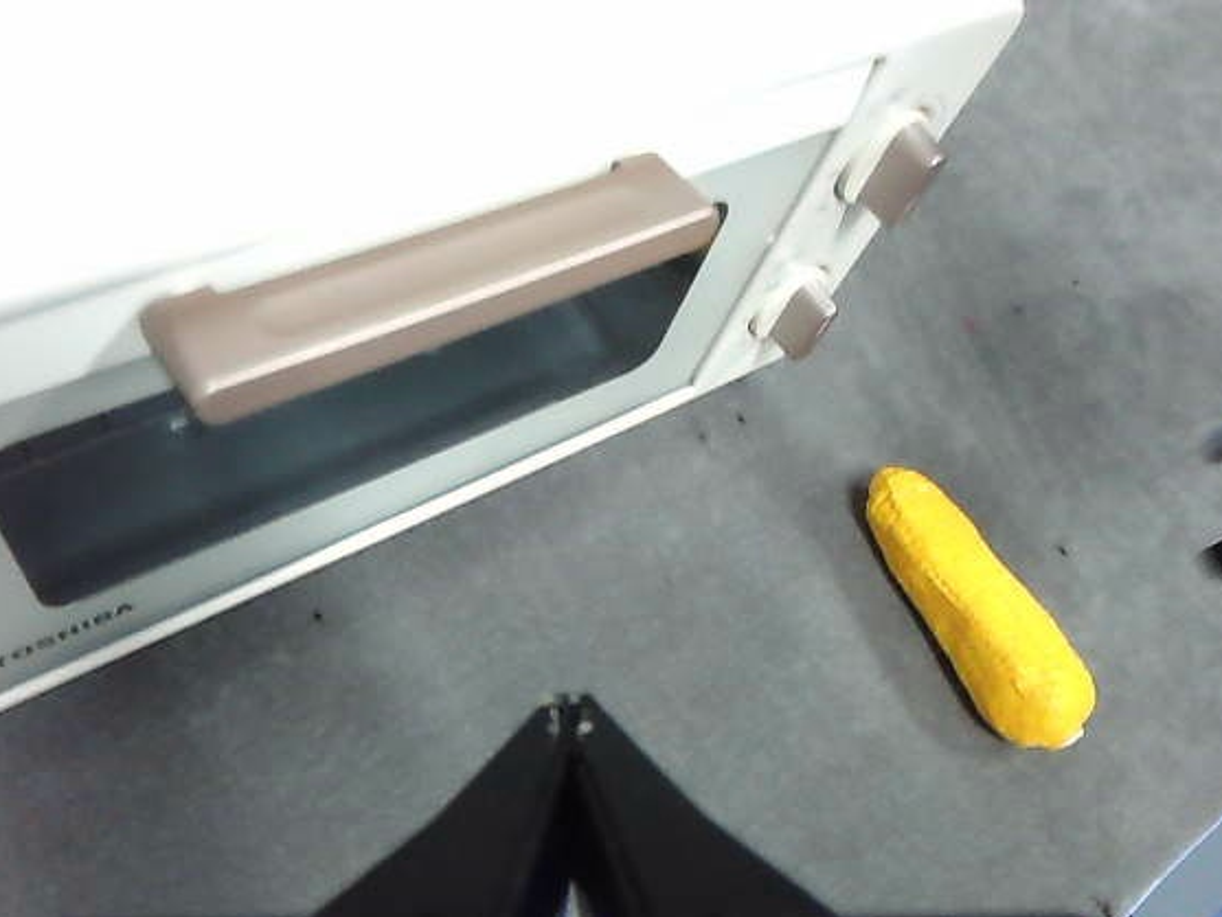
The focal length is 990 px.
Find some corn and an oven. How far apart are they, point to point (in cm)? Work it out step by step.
Corn: at (977, 604), depth ≈ 40.4 cm
Oven: at (358, 330), depth ≈ 20.8 cm
Offset in the image plane ≈ 22.1 cm
Depth offset = 40.4 − 20.8 = 19.6 cm
Straight-line distance = √(offset in the image plane² + depth offset²) = √(22.1² + 19.6²) = 29.5 cm
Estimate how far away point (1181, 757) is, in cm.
43.1
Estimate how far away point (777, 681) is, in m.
0.403
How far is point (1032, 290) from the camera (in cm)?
55.4
